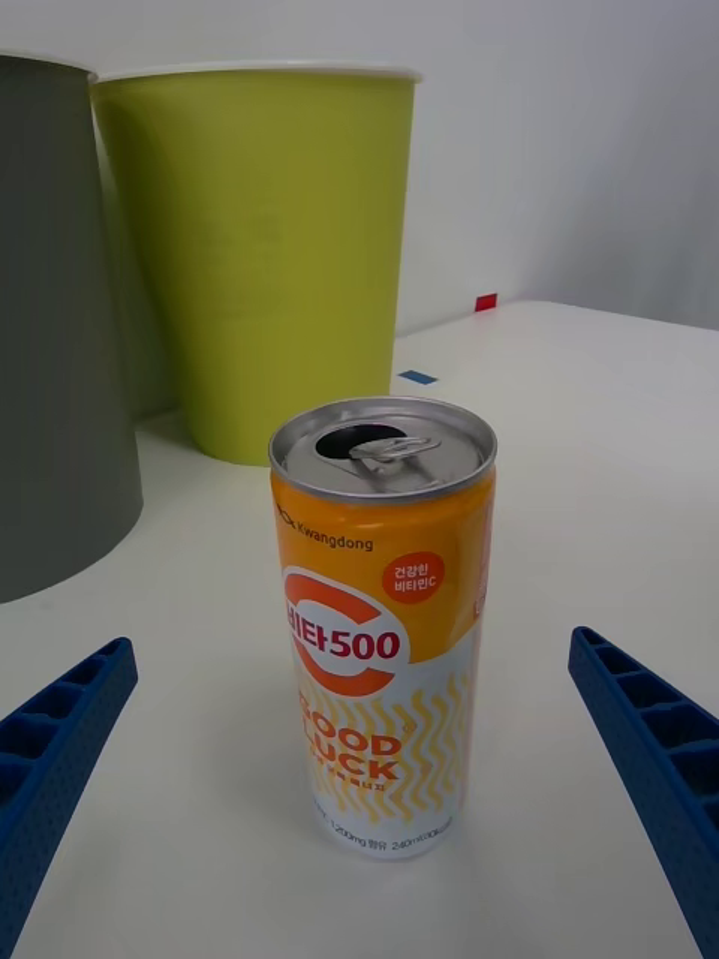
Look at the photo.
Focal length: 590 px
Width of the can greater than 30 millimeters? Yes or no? yes
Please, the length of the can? approximately 136 millimeters
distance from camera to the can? approximately 131 millimeters
